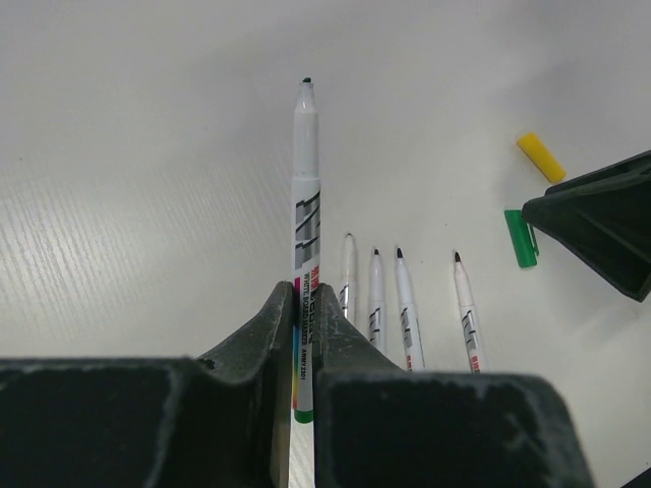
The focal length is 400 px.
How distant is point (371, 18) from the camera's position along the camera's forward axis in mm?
282

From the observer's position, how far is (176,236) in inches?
9.33

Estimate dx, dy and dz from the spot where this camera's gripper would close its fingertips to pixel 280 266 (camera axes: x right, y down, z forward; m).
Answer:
(-0.028, -0.006, 0.096)

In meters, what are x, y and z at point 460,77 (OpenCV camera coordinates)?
(0.099, -0.123, 0.289)

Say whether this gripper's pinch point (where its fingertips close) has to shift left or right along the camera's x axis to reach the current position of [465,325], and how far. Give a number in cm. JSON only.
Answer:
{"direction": "right", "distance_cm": 9.1}

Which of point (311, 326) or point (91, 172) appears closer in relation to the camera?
point (311, 326)

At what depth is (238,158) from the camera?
251 millimetres

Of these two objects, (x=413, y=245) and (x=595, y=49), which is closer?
(x=413, y=245)

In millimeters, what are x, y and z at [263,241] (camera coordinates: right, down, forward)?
(-37, -3, 246)

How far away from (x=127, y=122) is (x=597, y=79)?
1.140ft

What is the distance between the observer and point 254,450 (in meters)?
0.06

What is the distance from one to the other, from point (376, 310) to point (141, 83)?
0.20 metres

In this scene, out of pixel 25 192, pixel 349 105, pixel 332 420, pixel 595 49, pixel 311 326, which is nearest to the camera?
pixel 332 420

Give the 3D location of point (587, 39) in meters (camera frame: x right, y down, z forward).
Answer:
(0.210, -0.166, 0.315)

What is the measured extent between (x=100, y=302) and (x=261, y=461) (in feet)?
0.66

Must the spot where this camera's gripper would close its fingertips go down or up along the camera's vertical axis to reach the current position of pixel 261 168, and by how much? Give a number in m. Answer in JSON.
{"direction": "up", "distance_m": 0.069}

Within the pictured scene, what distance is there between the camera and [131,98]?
24.4 centimetres

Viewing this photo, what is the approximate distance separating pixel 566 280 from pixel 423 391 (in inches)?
11.71

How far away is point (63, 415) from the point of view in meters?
0.03

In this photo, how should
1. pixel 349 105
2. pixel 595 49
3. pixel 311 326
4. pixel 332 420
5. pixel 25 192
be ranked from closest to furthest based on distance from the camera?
pixel 332 420 → pixel 311 326 → pixel 25 192 → pixel 349 105 → pixel 595 49

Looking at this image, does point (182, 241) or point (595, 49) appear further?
point (595, 49)

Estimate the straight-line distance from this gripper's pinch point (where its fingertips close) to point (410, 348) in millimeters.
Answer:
121

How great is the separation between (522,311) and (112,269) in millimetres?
263

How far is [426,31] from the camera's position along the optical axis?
28.9cm

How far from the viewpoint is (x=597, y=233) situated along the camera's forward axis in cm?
21.4

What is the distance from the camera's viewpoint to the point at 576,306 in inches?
11.01

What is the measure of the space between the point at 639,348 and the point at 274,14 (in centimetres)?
35.0
